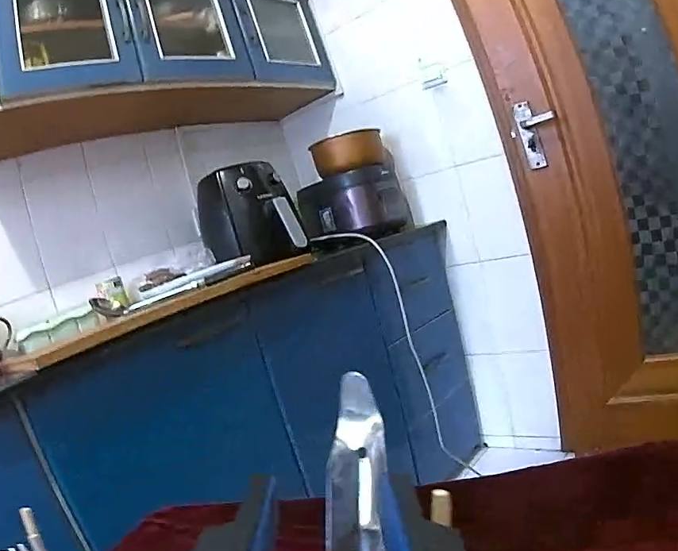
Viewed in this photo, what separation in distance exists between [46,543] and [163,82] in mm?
1031

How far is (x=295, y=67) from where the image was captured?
144.9 centimetres

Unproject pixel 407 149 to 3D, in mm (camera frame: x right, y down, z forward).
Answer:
(217, -406, 1513)

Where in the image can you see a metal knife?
[356,526]

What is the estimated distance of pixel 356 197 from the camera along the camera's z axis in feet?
4.550

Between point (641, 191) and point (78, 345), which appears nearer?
point (78, 345)

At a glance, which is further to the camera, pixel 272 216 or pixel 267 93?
pixel 267 93

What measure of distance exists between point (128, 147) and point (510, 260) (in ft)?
3.857

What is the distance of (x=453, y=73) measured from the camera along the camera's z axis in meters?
1.347

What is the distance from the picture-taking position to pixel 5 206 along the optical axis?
1033 mm

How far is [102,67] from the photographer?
96.9 centimetres

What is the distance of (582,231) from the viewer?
1.156 metres

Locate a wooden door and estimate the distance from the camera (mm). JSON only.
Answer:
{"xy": [641, 169], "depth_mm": 1043}

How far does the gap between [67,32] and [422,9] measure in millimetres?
1001

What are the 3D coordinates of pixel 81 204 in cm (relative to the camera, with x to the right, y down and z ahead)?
(-69.4, -21.9, 119.2)

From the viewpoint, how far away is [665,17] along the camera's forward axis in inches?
35.41

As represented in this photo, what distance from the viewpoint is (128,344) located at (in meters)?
0.733

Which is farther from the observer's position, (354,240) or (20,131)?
(354,240)

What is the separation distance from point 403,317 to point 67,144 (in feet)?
3.472
